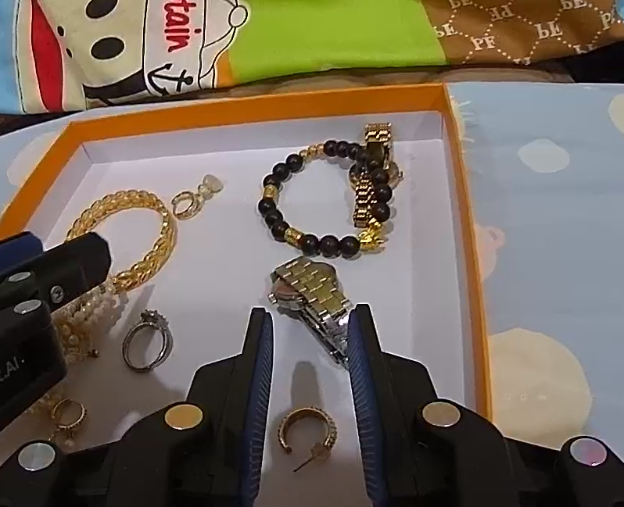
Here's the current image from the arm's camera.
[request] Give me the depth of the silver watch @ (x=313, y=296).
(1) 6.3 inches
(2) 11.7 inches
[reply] 1
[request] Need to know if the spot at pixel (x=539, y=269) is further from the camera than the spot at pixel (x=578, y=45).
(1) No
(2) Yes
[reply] 1
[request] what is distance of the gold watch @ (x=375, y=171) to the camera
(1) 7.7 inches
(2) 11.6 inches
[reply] 1
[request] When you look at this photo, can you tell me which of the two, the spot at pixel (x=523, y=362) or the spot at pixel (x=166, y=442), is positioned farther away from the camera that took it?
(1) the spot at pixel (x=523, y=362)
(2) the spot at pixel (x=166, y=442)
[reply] 1
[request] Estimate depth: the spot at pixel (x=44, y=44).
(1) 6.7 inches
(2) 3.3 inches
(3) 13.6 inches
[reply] 3
